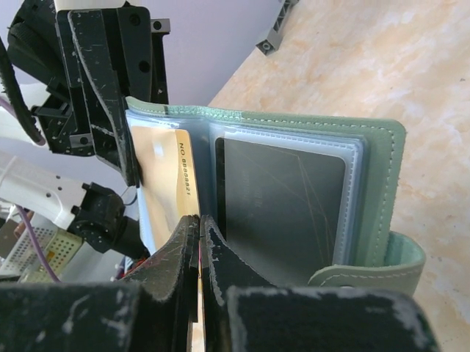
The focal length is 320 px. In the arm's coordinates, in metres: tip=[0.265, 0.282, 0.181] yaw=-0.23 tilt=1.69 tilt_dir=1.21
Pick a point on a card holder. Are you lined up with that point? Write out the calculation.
Card holder: at (369, 137)
Where the gripper would land if it went straight down: (375, 332)
Offset right in the image ≈ 0.079 m
Offset up in the image ≈ -0.015 m (measured in the arm's xy plane; from this camera angle, the point appears above the landing spot)
Image right, in the arm's axes = (cos(yaw), sin(yaw)) = (cos(-0.23), sin(-0.23)) = (0.974, -0.228)
Image up, in the arm's axes = (-sin(yaw), cos(yaw)) = (0.228, 0.974)
Move = offset right × image right + offset up × image up = 0.079 × (0.974, -0.228) + (-0.015) × (0.228, 0.974) = (0.074, -0.033) m
Target = tip + move = (0.265, 0.282) + (0.074, -0.033) = (0.339, 0.249) m
Length of the move = √(0.074² + (-0.033)²) = 0.081 m
Lined up (within 0.02 m)? 0.081 ≥ 0.02, so no
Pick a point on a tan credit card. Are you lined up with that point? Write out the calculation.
Tan credit card: at (163, 150)
Where the gripper would land if it went straight down: (375, 332)
Offset right in the image ≈ 0.004 m
Offset up in the image ≈ 0.025 m
Image right, in the arm's axes = (cos(yaw), sin(yaw)) = (cos(-0.23), sin(-0.23)) = (0.974, -0.228)
Image up, in the arm's axes = (-sin(yaw), cos(yaw)) = (0.228, 0.974)
Move = offset right × image right + offset up × image up = 0.004 × (0.974, -0.228) + 0.025 × (0.228, 0.974) = (0.010, 0.023) m
Target = tip + move = (0.265, 0.282) + (0.010, 0.023) = (0.275, 0.305) m
Length of the move = √(0.010² + 0.023²) = 0.025 m
Lined up (within 0.02 m)? 0.025 ≥ 0.02, so no
